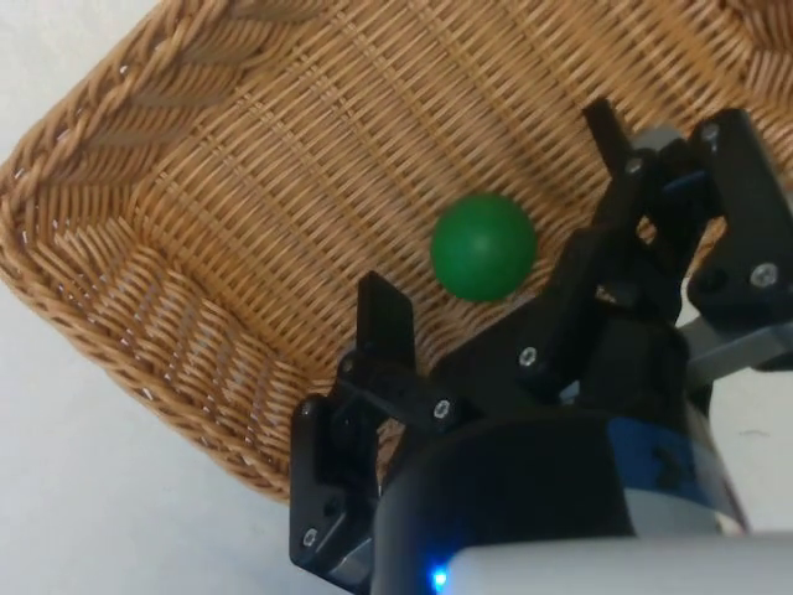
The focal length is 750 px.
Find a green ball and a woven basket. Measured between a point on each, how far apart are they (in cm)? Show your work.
Green ball: at (483, 251), depth ≈ 30.4 cm
Woven basket: at (260, 151), depth ≈ 31.6 cm
Gap across the image ≈ 10.1 cm
Depth gap = 31.6 − 30.4 = 1.2 cm
Distance = √(gap across the image² + depth gap²) = √(10.1² + 1.2²) = 10.2 cm
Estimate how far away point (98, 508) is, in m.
0.426
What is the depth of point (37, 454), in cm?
40.8
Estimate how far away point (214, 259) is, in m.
0.338
